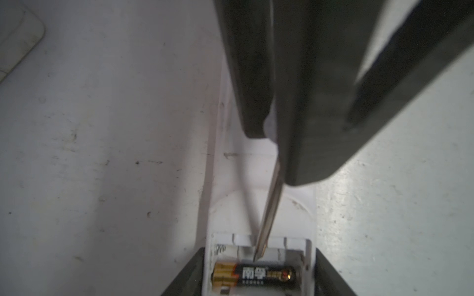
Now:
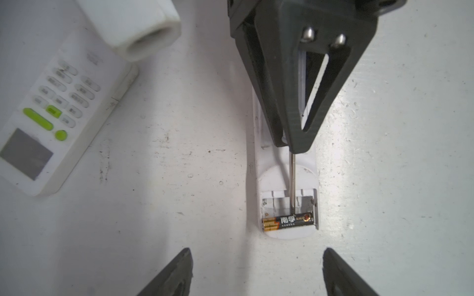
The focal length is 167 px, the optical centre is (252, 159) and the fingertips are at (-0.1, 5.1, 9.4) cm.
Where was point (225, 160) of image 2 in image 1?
[161, 178]
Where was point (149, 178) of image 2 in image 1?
[37, 197]
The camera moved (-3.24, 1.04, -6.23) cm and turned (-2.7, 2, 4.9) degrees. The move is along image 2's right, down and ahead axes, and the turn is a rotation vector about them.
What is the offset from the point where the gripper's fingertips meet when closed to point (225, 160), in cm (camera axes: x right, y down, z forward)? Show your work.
In image 1: (161, 178)
Lens distortion: small
Without the rotation = (161, 178) rotated by (2.7, -2, -4.9) degrees = (155, 178)
Shift in x = 155 - 225 = -70 px
Pixels from centre = 155 - 252 = -97 px
Depth = (focal length * move right - pixels from centre * move ahead) / shift = (167 * (-3.24) - (-97) * (-6.23)) / (-70) = (-541.08 - 604.31) / (-70) = -1145.39 / (-70) = 16.4 cm
Right of the camera = (x - centre x) * depth / focal length = (225 - 252) * 16.4 / 167 = -2.7 cm
Down from the camera = (y - centre y) * depth / focal length = (160 - 159) * 16.4 / 167 = 0.1 cm
Offset = (right, down, depth) - fingertips = (-2.7, 0.1, 16.4) - (-0.1, 5.1, 9.4) = (-2.6, -5.0, 7.0) cm
Would the fingertips close on that exact spot? no
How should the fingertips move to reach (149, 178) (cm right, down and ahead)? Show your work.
In image 1: (37, 197)
Lens distortion: small
Without the rotation = (37, 197) rotated by (2.7, -2, -4.9) degrees = (28, 209)
Shift in x = 28 - 149 = -121 px
Pixels from centre = 28 - 252 = -224 px
Depth = (focal length * move right - pixels from centre * move ahead) / shift = (167 * (-3.24) - (-224) * (-6.23)) / (-121) = (-541.08 - 1395.52) / (-121) = -1936.6 / (-121) = 16.0 cm
Right of the camera: about -10.0 cm
Down from the camera: about 1.7 cm
Offset = (right, down, depth) - fingertips = (-10.0, 1.7, 16.0) - (-0.1, 5.1, 9.4) = (-9.9, -3.4, 6.6) cm
Would the fingertips close on that exact spot? no
